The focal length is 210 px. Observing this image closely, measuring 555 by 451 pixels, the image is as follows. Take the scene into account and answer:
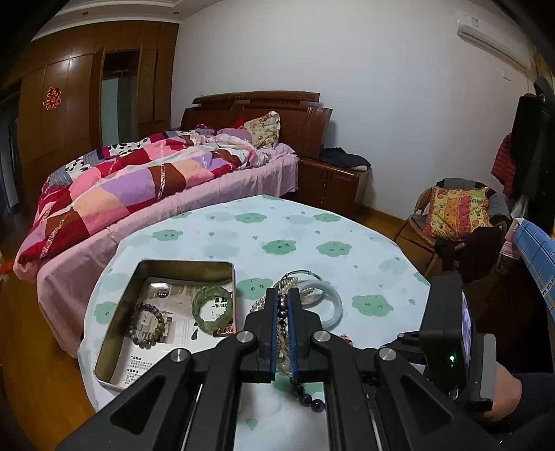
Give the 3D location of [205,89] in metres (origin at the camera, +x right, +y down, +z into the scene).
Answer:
(-1.018, -2.037, 2.257)

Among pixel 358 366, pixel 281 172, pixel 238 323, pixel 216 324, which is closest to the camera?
pixel 358 366

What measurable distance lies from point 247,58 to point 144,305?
266.4cm

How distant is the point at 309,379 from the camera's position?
0.221 feet

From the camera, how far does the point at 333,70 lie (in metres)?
1.465

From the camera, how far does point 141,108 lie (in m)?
2.239

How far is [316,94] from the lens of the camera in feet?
5.146

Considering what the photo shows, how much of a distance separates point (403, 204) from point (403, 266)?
1655 mm

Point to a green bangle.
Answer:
(212, 307)

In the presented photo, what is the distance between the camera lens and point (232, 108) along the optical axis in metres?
1.989

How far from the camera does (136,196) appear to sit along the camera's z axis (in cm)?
75.8

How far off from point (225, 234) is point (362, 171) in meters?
1.452

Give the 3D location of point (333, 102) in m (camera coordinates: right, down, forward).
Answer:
(0.489, -1.251, 1.624)

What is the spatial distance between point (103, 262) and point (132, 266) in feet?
1.686

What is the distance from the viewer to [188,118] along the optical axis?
234.8 centimetres

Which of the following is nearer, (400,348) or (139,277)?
(400,348)

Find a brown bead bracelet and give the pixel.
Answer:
(147, 324)

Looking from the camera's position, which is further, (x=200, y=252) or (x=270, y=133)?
(x=270, y=133)

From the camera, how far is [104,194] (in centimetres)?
65.4
